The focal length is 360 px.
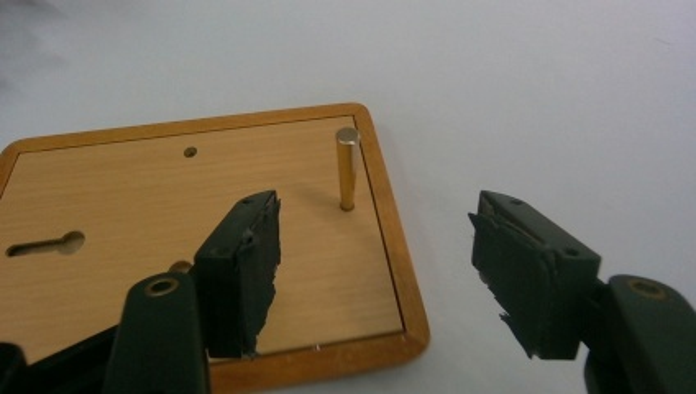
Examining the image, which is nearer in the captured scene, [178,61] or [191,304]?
[191,304]

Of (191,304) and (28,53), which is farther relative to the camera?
(28,53)

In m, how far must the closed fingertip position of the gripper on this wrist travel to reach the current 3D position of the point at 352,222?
0.032

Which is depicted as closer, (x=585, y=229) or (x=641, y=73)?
(x=585, y=229)

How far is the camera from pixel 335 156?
6.33 inches

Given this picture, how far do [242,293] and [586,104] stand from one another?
22.9 centimetres

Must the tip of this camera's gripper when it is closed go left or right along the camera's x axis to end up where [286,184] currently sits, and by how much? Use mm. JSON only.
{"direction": "left", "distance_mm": 35}

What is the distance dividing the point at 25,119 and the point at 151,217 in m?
0.126

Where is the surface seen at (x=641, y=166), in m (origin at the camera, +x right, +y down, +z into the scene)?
(0.156, -0.016, 0.188)

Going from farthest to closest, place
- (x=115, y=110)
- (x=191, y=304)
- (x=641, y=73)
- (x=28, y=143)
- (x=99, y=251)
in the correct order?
(x=641, y=73)
(x=115, y=110)
(x=28, y=143)
(x=99, y=251)
(x=191, y=304)

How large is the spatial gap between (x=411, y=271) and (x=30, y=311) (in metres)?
0.135

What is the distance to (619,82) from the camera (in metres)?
0.222

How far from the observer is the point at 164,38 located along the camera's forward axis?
240 mm

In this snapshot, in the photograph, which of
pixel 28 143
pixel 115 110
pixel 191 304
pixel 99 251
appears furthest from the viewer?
pixel 115 110

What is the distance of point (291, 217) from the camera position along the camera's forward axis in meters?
0.145

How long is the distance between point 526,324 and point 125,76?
249 mm

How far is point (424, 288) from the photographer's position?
0.499 ft

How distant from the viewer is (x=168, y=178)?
6.06 inches

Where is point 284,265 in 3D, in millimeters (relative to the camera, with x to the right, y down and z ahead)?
(-23, 26, 134)

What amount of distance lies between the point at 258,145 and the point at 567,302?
0.134m

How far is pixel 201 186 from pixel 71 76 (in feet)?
0.474

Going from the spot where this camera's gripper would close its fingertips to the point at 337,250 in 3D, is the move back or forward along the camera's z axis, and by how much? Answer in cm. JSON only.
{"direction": "forward", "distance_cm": 2.5}

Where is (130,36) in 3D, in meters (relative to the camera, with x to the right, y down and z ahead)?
(-0.147, -0.108, 0.239)

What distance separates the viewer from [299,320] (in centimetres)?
12.3

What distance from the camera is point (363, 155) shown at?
6.41 inches

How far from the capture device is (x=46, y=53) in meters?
0.228

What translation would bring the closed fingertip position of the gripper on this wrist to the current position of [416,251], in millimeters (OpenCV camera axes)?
(22, 18, 48)
